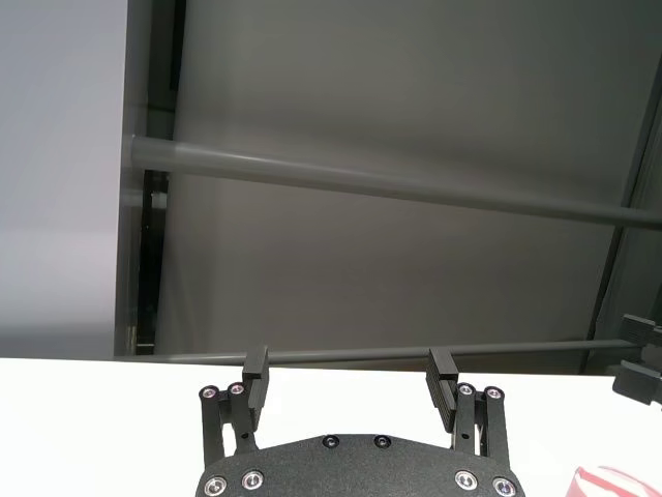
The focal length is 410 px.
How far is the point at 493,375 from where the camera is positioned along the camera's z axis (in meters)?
0.54

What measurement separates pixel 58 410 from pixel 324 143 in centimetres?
69.1

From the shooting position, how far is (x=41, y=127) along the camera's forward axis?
41.6 centimetres

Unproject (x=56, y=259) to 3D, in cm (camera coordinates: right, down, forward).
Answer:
(-30.4, 1.3, 45.0)

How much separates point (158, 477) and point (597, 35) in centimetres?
134.5

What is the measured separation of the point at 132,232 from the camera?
65.8cm

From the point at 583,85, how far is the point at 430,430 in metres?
1.09

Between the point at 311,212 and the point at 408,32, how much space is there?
0.45m

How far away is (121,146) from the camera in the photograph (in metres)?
0.45

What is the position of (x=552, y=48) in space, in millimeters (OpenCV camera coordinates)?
(574, -508, 1022)

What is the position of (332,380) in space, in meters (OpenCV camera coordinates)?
(0.006, 0.154, 0.470)

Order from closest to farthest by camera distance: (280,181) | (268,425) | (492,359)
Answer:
(268,425)
(280,181)
(492,359)

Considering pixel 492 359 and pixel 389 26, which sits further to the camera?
pixel 492 359

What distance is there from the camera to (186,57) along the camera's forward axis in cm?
78.5

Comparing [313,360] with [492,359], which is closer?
[313,360]

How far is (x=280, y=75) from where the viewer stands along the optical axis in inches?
32.55

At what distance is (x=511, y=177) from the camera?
1.08 metres

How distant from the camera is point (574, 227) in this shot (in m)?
1.19

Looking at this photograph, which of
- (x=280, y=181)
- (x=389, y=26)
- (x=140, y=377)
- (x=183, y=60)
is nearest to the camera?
(x=140, y=377)

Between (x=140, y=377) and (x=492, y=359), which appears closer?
(x=140, y=377)

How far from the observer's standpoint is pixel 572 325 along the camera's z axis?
1287 mm

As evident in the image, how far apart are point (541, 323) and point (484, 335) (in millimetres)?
212

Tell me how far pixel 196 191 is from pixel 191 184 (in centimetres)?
1.5
